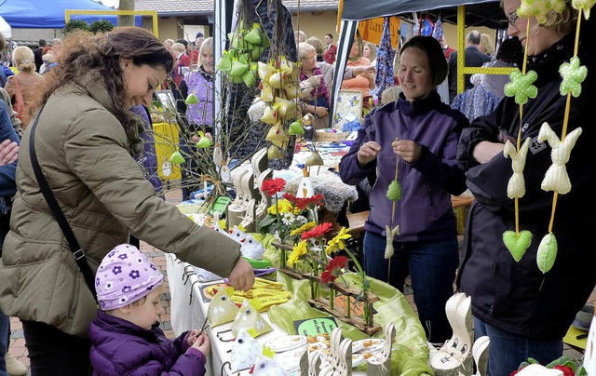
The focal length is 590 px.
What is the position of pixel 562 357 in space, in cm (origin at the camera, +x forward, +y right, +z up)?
(109, 49, -31)

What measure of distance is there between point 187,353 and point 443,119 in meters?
1.37

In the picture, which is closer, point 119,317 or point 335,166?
point 119,317

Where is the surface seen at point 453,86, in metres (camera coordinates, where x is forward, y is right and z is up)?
(7.11, 1.87, 1.22)

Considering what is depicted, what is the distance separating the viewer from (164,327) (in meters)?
3.92

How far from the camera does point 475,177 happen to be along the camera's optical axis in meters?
1.68

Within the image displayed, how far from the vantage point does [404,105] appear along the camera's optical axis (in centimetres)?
254

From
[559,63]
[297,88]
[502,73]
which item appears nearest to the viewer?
[559,63]

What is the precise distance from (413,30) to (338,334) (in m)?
4.76

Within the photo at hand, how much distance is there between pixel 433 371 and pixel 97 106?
123cm

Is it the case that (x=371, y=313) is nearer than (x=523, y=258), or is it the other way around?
(x=523, y=258)

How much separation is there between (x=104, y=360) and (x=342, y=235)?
0.87 metres

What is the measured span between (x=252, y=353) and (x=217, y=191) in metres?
1.86

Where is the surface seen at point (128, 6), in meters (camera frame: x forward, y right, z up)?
(8.30, -2.38, 2.54)

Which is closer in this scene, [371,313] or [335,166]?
[371,313]

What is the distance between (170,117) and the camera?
12.4 ft

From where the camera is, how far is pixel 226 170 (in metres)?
3.44

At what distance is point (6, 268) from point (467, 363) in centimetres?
143

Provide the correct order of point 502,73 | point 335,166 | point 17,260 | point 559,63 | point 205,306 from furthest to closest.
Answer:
point 335,166 > point 502,73 > point 205,306 > point 17,260 > point 559,63

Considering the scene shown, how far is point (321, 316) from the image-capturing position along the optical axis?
212 cm

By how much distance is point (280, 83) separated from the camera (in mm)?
2828

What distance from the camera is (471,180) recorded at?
1707 millimetres

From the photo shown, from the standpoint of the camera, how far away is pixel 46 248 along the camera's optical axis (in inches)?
71.9
